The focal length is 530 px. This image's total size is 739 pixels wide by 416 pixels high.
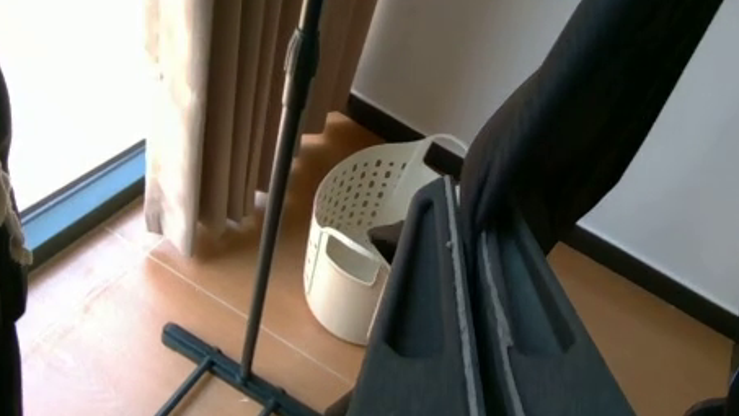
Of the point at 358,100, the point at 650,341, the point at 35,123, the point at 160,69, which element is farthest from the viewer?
the point at 358,100

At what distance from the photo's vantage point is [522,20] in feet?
4.69

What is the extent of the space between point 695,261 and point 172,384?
4.837 feet

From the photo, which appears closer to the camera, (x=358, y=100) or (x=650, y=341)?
(x=650, y=341)

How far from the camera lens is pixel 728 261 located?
1.47 meters

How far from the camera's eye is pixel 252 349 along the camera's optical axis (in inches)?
40.90

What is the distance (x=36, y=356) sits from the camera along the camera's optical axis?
110.6 cm

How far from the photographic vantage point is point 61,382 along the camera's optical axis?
1079 mm

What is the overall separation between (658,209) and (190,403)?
53.24 inches

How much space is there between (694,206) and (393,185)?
2.896 feet

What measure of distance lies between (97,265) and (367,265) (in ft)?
2.26

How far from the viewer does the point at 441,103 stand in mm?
1687

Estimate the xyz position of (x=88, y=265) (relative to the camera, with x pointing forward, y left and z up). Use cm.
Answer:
(127.4, 63.9, -13.2)

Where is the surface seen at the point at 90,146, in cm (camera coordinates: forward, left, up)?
(135.2, 67.0, 15.0)

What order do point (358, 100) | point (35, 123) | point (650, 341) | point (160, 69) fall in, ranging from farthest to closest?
1. point (358, 100)
2. point (650, 341)
3. point (35, 123)
4. point (160, 69)

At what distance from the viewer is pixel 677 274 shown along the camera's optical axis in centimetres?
156.8

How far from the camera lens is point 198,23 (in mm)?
864

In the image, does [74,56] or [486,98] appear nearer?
[74,56]

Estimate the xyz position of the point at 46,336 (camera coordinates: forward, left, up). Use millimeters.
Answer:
(1135, 655, -265)

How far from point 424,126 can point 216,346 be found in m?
0.97

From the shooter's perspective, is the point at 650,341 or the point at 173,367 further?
the point at 650,341

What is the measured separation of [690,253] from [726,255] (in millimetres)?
97

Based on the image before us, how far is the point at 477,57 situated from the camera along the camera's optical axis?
1552mm
